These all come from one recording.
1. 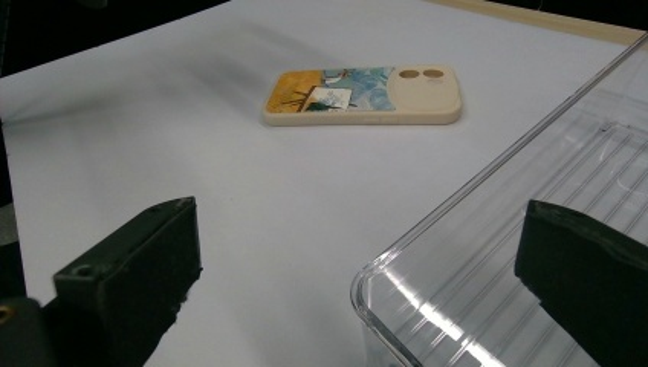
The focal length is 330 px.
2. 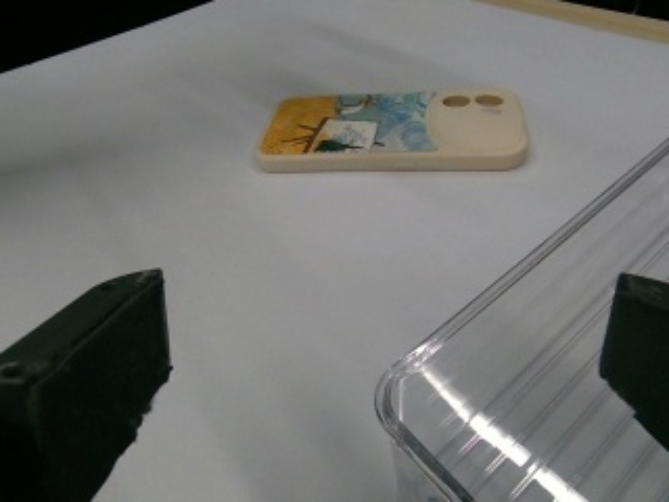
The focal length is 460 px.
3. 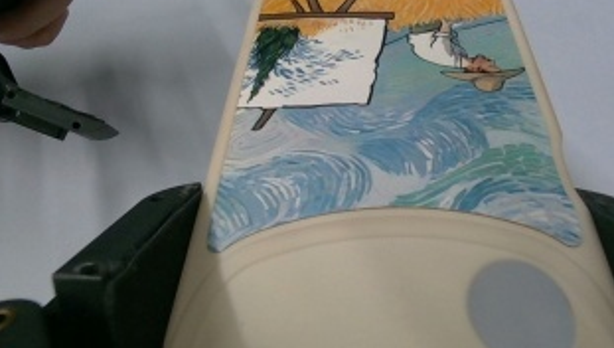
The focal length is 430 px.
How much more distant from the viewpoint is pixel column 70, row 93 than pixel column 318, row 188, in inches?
~8.7 inches

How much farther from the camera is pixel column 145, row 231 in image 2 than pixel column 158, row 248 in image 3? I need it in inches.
7.3 inches

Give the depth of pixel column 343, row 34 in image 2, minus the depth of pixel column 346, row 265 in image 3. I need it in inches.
13.2 inches

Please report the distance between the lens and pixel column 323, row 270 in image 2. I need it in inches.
~9.0 inches

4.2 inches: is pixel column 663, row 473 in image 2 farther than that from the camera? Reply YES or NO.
YES

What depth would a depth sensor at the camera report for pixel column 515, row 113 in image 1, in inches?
~10.0 inches

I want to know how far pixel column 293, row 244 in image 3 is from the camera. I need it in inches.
~3.6 inches

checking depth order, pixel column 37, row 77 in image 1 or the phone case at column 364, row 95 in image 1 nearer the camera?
the phone case at column 364, row 95 in image 1

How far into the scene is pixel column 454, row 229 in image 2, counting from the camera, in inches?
~9.2 inches

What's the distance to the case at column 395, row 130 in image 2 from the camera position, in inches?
~11.2 inches

